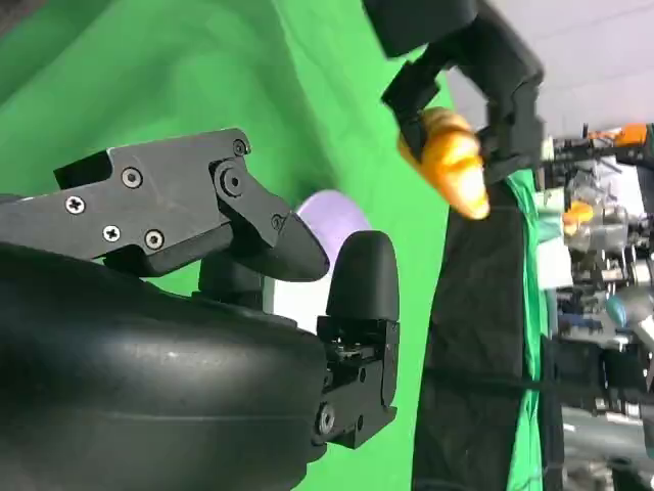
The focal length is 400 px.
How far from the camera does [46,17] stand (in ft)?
0.635

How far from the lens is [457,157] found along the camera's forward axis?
0.257 metres

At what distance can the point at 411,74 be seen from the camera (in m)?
0.277

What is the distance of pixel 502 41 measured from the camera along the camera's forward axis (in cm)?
23.4

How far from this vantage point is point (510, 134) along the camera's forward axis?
251 mm

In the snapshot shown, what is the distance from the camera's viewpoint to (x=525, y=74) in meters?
0.236

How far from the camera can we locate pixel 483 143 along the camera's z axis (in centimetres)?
26.4

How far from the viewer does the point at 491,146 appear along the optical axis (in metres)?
0.262

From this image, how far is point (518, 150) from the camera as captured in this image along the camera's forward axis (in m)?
0.256
